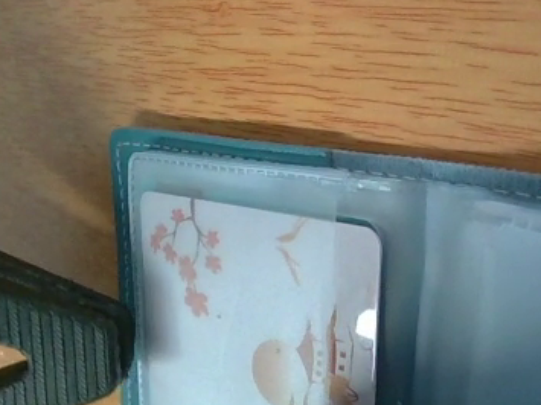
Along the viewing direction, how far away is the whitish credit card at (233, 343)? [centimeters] 10.7cm.
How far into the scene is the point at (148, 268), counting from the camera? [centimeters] 12.1cm.
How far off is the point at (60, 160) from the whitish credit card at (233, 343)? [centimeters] 8.0cm.
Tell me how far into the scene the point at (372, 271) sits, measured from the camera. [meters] 0.086m.
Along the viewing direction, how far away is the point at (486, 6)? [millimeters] 79mm.
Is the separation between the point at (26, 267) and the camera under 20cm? Yes.
